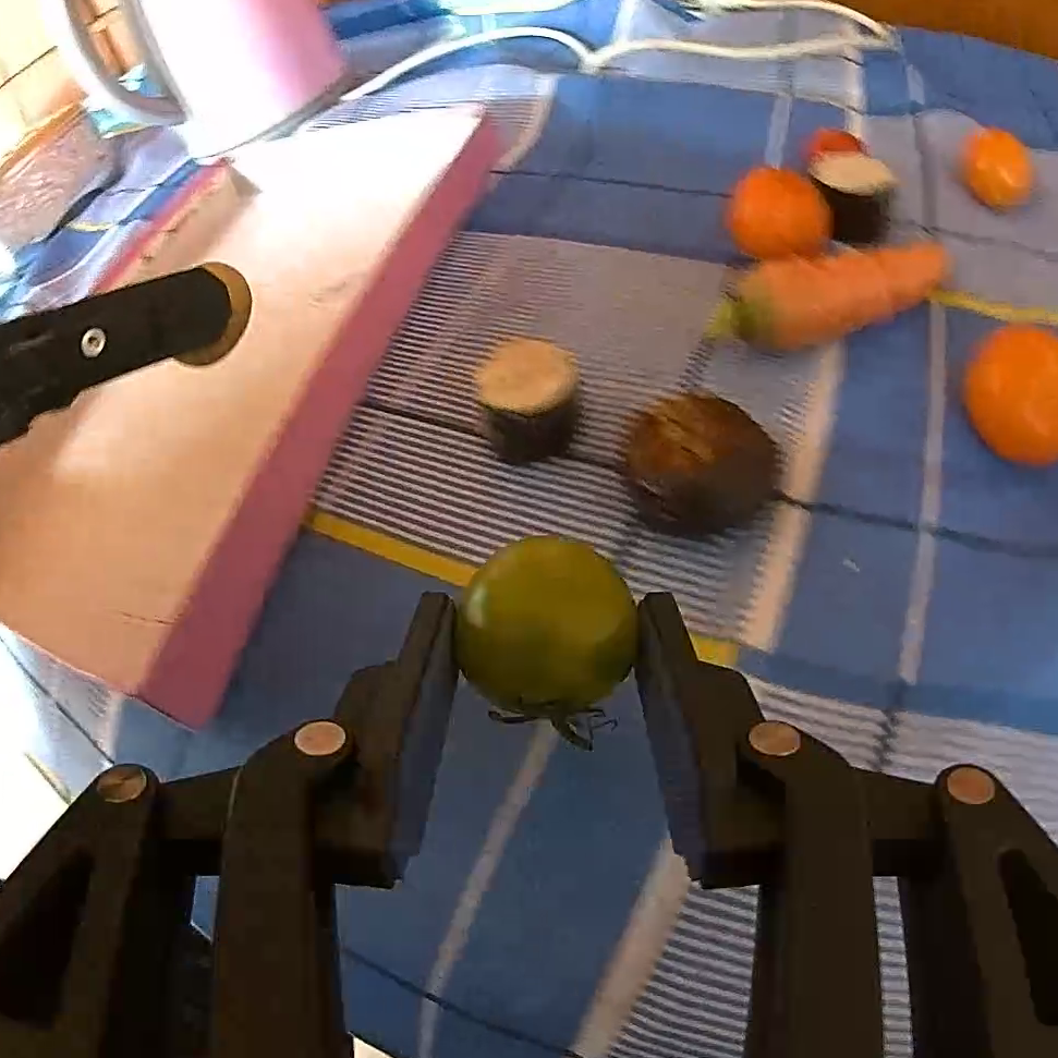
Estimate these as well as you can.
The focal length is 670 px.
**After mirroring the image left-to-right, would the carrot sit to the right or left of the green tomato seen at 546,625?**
Left

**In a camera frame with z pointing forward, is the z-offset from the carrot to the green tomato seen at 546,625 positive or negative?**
Negative

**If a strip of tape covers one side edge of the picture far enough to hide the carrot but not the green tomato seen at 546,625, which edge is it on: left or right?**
Right

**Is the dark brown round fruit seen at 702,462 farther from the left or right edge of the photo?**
Left

